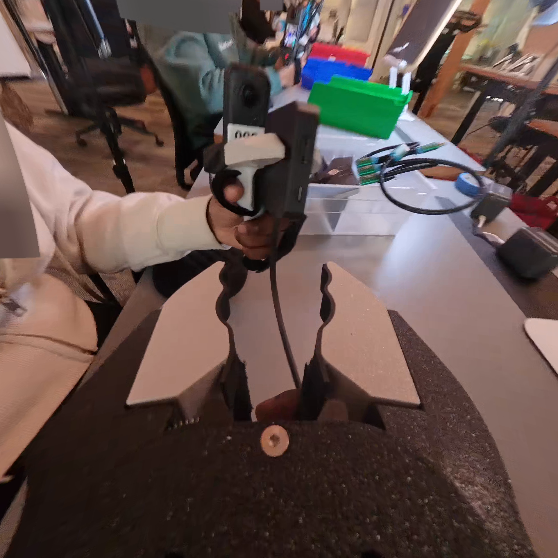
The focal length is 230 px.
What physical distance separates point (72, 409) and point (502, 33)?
6863mm

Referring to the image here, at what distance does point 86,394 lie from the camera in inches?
2.44

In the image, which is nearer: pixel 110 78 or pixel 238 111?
pixel 238 111

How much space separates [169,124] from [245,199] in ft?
10.510

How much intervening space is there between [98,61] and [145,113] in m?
1.122

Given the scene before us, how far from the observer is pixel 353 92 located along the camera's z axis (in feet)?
2.192

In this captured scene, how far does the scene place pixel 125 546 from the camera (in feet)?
0.122

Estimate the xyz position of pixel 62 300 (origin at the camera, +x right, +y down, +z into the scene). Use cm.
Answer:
(-25.1, 2.5, 27.1)

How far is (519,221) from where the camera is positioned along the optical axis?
0.552m

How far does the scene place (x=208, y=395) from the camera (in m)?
0.068

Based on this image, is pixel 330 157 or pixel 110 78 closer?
pixel 330 157

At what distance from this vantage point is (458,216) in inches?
20.89

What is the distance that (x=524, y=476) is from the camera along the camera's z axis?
219 millimetres

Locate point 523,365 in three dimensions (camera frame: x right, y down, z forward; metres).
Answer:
(0.309, 0.110, 0.296)

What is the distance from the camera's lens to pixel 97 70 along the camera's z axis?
5.849 ft

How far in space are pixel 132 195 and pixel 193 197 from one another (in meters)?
0.153

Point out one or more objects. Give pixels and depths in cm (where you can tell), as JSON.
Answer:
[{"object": "switch", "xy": [297, 157], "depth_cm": 13.2}, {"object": "thin black cable", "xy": [279, 311]}, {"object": "blue tape roll", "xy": [468, 184], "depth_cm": 60.2}, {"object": "clear tray", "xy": [347, 208]}, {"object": "black adapter", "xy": [528, 256], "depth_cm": 40.0}, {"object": "green bin", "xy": [356, 108], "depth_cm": 69.4}]

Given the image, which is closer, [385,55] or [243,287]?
[243,287]
